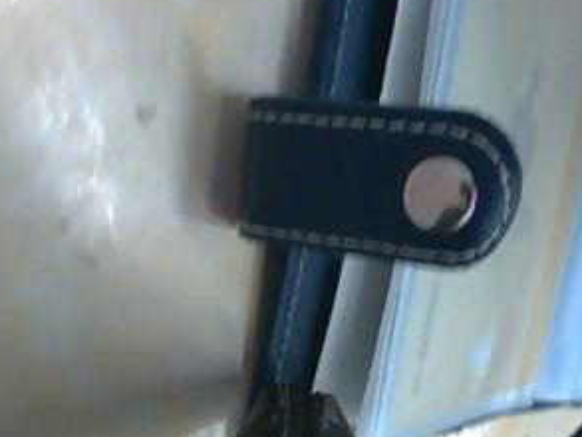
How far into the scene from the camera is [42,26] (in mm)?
114

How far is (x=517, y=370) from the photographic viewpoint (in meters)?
0.180

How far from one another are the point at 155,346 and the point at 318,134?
0.138 ft

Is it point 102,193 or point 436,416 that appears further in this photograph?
point 436,416

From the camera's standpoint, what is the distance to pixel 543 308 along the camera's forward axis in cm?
18.1

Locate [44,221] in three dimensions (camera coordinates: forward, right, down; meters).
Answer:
(0.119, -0.034, 0.001)

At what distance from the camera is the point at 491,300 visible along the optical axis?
16.8cm

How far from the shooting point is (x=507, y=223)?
11.8 centimetres

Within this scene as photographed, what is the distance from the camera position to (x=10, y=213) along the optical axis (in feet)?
0.381

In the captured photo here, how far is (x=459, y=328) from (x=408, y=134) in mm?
55

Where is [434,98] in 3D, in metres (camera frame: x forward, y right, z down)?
(0.145, 0.024, -0.020)

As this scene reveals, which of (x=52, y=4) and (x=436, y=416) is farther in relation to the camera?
(x=436, y=416)

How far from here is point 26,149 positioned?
11.6 centimetres

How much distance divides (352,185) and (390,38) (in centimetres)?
3.1

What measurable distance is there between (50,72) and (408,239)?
0.054 metres

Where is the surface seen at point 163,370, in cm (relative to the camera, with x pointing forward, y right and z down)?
(13.7, -2.0, 2.5)

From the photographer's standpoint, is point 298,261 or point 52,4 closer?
point 52,4

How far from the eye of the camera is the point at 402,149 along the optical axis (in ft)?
0.400

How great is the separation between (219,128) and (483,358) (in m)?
0.074

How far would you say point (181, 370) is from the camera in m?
0.140
